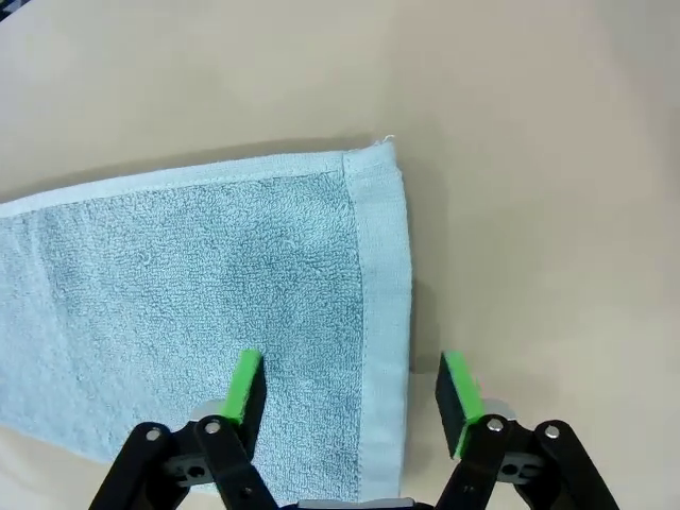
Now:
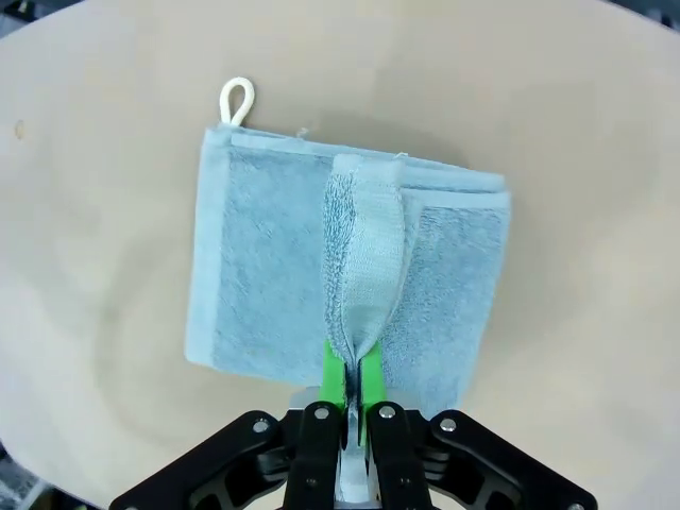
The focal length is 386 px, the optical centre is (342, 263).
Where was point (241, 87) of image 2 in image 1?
out of view
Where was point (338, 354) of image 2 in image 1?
moved
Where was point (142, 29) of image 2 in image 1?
out of view
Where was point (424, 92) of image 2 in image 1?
[50, 151]
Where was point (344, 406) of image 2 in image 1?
on the gripper
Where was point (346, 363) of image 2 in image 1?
moved
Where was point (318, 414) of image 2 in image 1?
on the gripper
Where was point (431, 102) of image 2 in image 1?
[56, 160]
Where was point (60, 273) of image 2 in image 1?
out of view
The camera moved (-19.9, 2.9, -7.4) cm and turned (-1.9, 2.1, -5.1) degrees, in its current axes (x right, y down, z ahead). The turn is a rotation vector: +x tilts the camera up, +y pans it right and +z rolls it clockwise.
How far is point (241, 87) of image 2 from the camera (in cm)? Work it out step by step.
Same point in image 1: out of view, so can't triangulate
Depth by eye: about 22.6 cm
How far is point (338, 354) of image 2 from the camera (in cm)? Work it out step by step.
Same point in image 1: it moved, so can't triangulate
Depth by eye: about 13.6 cm
